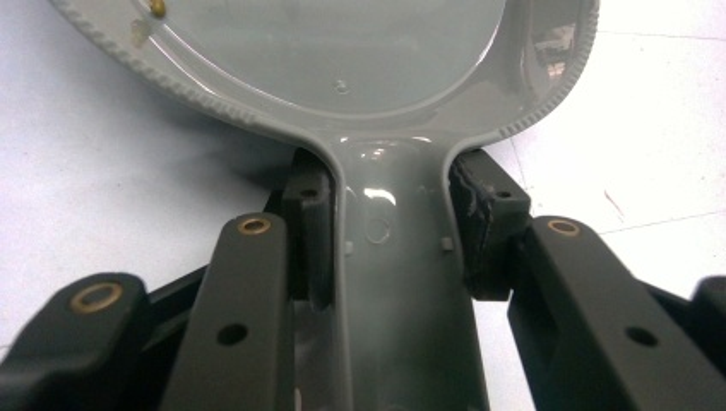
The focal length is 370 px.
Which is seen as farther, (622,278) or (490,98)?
(490,98)

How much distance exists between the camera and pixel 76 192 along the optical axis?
91mm

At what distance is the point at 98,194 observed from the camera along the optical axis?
92 millimetres

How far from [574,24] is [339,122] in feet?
0.29

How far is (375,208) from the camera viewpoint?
89 millimetres

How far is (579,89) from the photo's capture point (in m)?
0.16

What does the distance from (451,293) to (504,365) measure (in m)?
0.05

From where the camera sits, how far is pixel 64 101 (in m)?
0.10

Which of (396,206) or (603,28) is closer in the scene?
(396,206)

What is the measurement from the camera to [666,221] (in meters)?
0.15

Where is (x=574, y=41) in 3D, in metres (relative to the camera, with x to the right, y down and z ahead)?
(0.068, -0.053, 0.118)

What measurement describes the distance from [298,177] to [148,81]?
0.119 ft

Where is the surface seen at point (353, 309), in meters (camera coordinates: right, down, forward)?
(-0.002, 0.022, 0.079)

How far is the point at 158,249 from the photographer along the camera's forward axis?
0.09m

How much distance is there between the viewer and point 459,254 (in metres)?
0.09

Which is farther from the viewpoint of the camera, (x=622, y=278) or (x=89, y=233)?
(x=89, y=233)

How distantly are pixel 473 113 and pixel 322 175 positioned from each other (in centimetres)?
5.2

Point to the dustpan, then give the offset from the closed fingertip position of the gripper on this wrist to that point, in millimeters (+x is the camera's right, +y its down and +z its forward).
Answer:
(343, 77), offset (-11, -35, 7)
